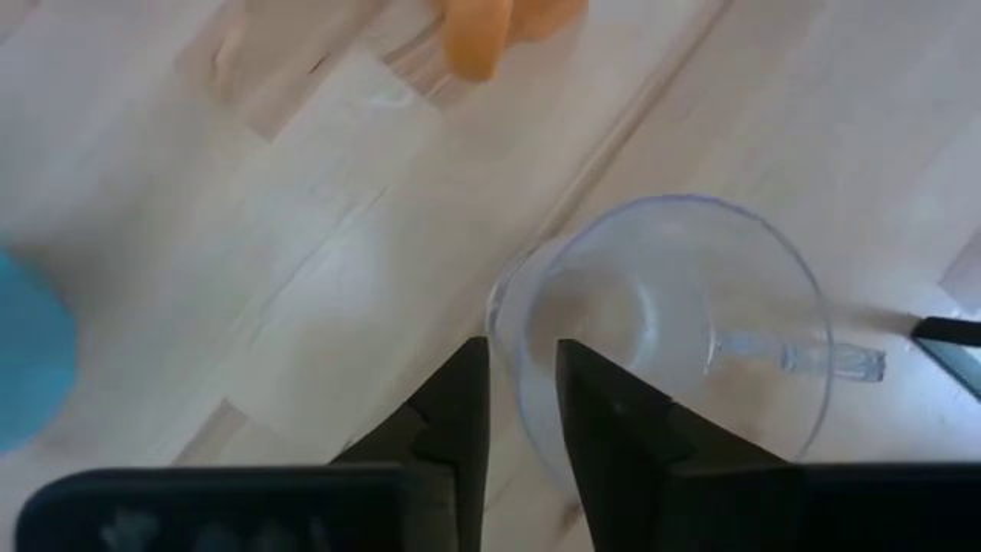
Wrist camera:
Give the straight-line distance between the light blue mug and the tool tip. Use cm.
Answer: 15.5 centimetres.
